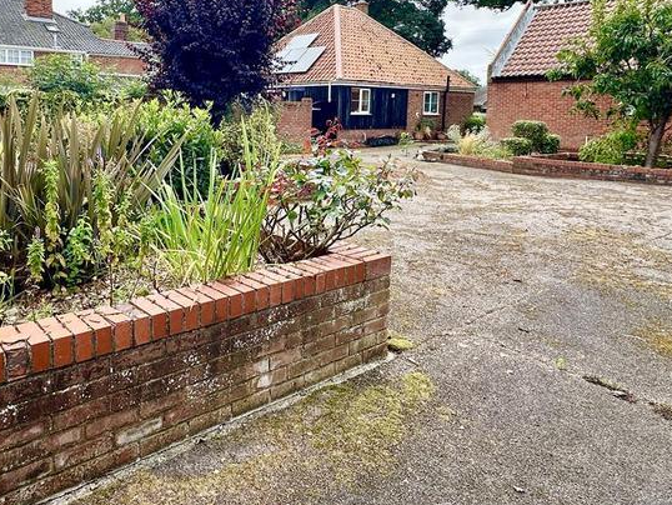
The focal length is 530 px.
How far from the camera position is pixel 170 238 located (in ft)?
9.08

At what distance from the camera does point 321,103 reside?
806 inches

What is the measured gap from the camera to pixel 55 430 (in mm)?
1894

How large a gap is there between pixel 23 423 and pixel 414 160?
13545 millimetres

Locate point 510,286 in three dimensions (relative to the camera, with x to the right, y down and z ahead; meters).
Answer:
(1.32, 0.22, 4.66)

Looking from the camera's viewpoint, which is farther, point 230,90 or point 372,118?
point 372,118

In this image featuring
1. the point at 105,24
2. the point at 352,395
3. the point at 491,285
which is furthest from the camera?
the point at 105,24

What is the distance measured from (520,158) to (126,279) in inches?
446

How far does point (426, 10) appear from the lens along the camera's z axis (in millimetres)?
33671

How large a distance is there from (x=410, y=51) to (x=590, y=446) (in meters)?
24.6

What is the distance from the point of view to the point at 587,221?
732 cm

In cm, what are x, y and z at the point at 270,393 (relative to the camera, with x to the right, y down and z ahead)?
(-34, 65, 269)

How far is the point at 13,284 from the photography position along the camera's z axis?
2304 millimetres

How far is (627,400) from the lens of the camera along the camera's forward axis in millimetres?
3072

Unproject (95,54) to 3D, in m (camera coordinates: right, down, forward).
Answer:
(-15.13, -12.42, 30.14)

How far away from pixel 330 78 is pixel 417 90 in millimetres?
5122

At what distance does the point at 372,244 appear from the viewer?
564 centimetres

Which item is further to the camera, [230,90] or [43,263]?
[230,90]

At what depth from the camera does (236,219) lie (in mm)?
2837

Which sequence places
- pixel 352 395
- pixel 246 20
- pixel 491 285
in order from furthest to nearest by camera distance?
pixel 246 20 → pixel 491 285 → pixel 352 395

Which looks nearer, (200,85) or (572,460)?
(572,460)

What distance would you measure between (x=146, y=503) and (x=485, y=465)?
133cm

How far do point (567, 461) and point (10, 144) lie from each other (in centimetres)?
285
